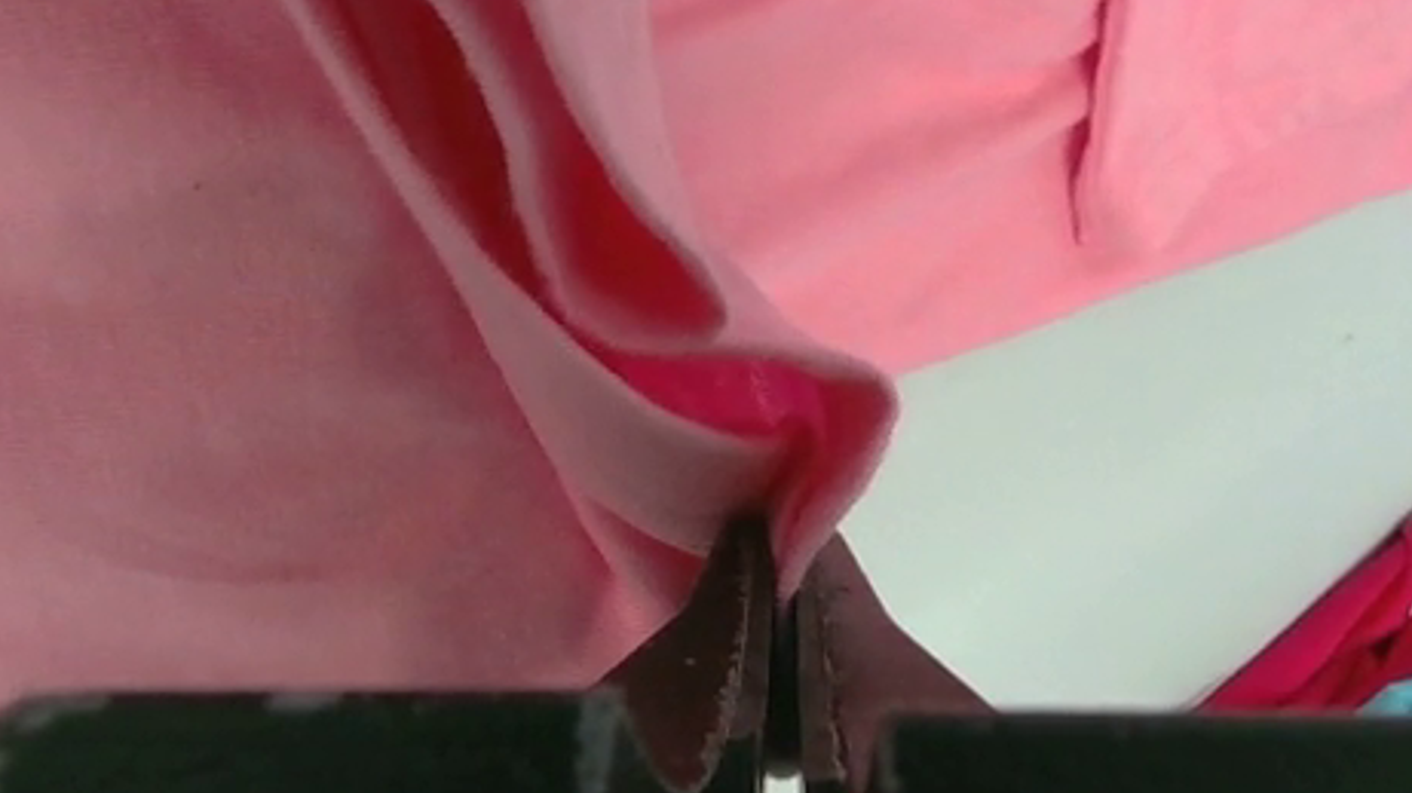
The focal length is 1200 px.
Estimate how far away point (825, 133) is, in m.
0.204
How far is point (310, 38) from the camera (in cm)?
12.9
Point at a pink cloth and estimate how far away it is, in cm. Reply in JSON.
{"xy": [1376, 632], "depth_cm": 47.9}
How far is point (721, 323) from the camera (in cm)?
13.5
